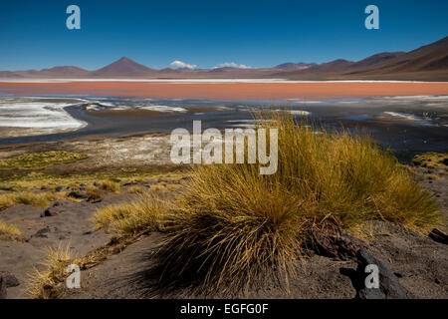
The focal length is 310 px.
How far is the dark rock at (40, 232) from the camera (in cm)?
571.3
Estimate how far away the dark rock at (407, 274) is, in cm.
267.2
